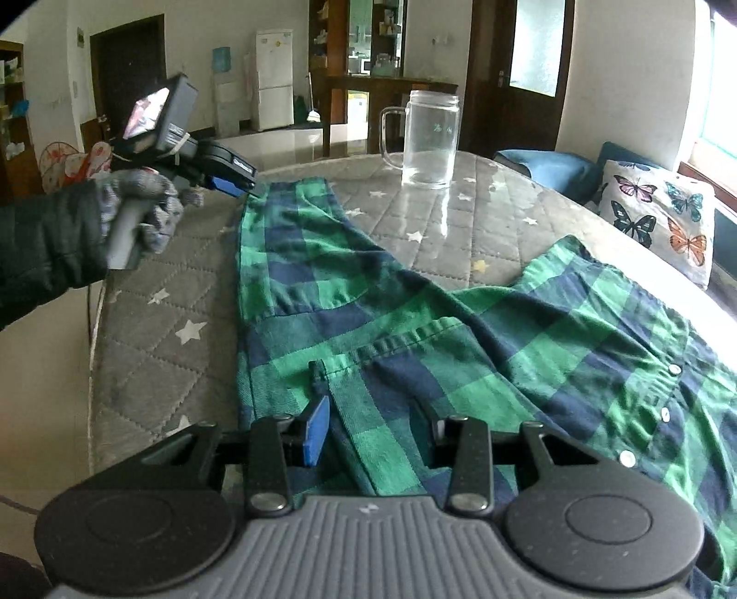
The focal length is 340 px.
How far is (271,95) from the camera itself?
11.940 ft

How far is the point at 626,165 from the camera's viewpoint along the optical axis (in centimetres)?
115.2

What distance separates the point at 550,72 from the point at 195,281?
8.983 ft

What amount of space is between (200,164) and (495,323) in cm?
34.4

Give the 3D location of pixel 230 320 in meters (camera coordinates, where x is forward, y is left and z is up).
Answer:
(0.253, 0.107, 0.000)

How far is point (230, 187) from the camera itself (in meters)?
0.373

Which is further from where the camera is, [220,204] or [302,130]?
[302,130]

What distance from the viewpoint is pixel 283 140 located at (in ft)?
11.643

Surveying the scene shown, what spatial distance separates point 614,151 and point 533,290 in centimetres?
179.9

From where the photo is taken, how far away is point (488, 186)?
0.506 meters

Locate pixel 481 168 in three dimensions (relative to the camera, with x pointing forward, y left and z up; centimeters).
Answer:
(58.4, -21.5, 28.8)

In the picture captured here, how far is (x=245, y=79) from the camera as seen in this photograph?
11.881 feet

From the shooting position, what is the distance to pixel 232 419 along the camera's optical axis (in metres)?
0.190

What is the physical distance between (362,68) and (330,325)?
4960mm

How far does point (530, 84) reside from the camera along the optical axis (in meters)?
1.935

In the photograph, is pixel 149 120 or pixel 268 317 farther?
pixel 149 120

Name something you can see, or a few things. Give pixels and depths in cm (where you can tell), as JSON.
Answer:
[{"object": "green-and-navy plaid flannel shirt", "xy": [461, 332], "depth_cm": 22.5}, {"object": "grey quilted star-print table cover", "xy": [161, 323], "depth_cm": 24.7}, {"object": "clear glass handled jar", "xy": [429, 138]}]

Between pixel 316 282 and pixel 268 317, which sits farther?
pixel 316 282
